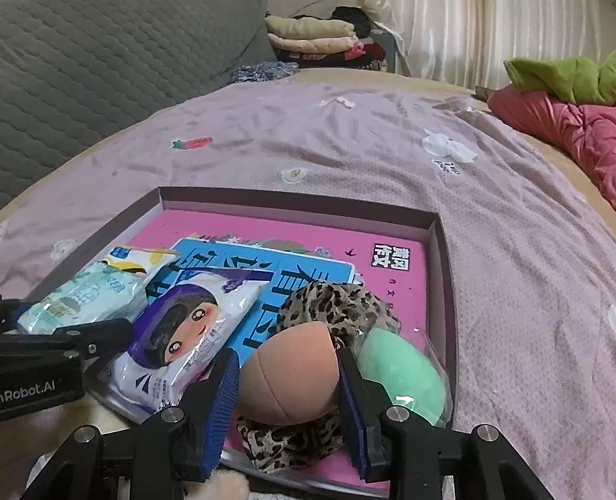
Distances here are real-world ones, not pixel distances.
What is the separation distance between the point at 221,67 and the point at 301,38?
67.7 centimetres

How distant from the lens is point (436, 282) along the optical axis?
20.2 centimetres

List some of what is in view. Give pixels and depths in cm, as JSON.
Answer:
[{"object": "green sponge", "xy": [402, 374], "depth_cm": 11.3}, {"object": "leopard-print cloth", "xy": [333, 303], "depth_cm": 15.8}]

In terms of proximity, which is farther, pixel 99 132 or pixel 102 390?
pixel 99 132

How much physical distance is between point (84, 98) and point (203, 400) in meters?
0.833

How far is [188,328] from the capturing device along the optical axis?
0.509 feet

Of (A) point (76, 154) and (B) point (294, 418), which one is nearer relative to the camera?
(B) point (294, 418)

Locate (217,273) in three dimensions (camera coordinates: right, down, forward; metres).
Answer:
(-0.061, 0.015, 0.200)

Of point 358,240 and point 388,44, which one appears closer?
point 358,240

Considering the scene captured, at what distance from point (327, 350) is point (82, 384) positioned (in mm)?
98

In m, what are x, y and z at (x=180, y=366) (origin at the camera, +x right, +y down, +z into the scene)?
(-0.064, 0.058, 0.135)

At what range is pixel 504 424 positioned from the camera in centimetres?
12.5

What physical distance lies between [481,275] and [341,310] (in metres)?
0.141

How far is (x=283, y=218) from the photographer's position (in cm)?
29.1

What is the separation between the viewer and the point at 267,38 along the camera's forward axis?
1.409m

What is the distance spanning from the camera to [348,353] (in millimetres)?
110

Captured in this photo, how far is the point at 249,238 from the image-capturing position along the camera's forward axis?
27.1 cm

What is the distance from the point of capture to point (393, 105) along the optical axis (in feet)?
2.094
